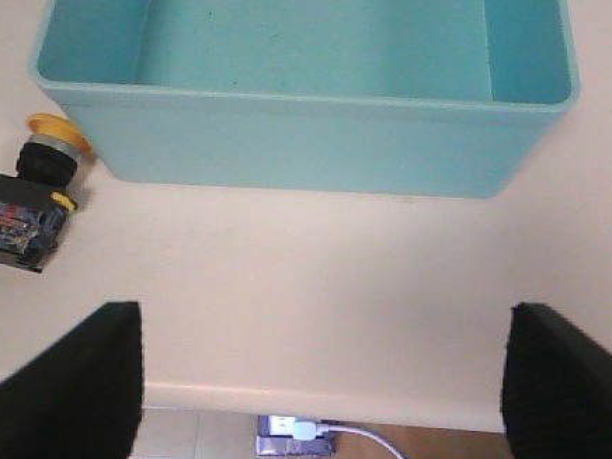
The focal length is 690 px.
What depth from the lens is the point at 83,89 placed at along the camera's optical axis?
0.297 metres

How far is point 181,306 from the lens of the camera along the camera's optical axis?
0.367 metres

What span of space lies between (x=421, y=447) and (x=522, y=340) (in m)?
1.077

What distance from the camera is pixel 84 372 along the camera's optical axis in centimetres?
9.2

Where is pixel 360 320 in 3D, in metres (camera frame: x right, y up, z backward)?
(0.028, -0.048, -0.365)

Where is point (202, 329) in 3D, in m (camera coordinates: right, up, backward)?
(-0.053, -0.051, -0.363)

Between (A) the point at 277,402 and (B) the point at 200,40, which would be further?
(B) the point at 200,40

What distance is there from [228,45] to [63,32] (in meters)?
0.127

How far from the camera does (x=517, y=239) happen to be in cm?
38.4

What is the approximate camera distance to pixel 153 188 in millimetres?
393

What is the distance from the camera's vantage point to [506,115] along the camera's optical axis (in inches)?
11.74

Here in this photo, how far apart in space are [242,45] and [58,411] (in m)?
0.374

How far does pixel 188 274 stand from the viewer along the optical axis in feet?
1.226

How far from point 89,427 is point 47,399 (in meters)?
0.014

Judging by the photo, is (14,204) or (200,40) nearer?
(14,204)

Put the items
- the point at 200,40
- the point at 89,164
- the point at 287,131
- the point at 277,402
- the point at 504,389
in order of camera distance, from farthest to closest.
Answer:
the point at 200,40, the point at 89,164, the point at 277,402, the point at 287,131, the point at 504,389

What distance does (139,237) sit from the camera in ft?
1.251

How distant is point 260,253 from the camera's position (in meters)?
0.379

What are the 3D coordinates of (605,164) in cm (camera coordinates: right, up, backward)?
(17.6, 3.8, -40.3)

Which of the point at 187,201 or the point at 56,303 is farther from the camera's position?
the point at 187,201

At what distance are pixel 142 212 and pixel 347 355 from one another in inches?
5.41

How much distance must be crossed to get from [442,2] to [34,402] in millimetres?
426

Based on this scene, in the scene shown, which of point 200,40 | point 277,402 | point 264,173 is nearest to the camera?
point 277,402
